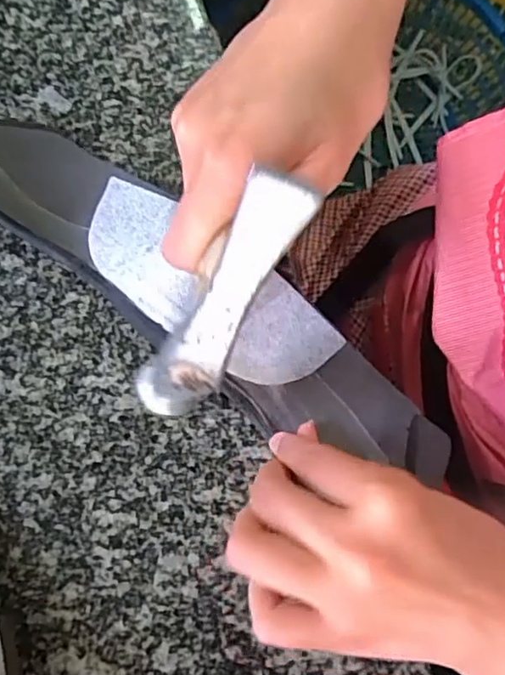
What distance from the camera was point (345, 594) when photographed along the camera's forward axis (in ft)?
0.733

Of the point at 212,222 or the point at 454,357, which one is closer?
the point at 212,222

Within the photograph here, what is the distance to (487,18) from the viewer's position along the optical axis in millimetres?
1067

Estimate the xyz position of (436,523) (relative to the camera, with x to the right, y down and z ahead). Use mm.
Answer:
(69, 70, 226)

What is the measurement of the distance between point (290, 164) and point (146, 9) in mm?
216

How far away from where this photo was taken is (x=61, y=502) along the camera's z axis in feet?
0.961

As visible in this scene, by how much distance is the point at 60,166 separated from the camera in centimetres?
34.0

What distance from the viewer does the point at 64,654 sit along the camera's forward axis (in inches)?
10.74

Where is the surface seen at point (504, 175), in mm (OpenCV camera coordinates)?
(128, -82, 322)

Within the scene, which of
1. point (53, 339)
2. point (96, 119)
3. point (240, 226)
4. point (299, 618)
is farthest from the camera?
point (96, 119)

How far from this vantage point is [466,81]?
1109 millimetres

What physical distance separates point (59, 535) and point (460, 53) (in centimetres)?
110.4

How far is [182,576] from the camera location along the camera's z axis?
0.288m

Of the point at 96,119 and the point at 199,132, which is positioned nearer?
the point at 199,132

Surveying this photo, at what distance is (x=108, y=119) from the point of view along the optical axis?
357mm

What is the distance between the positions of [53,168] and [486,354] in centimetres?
25.9

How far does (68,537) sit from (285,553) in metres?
0.120

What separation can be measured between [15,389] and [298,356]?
0.493 ft

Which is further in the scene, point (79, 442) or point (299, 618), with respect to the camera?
point (79, 442)

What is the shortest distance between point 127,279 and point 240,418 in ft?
0.309

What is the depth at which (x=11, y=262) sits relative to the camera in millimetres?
327

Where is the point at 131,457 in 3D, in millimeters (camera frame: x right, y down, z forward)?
(-62, 62, 302)

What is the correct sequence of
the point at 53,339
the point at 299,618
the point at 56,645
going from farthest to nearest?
the point at 53,339, the point at 56,645, the point at 299,618
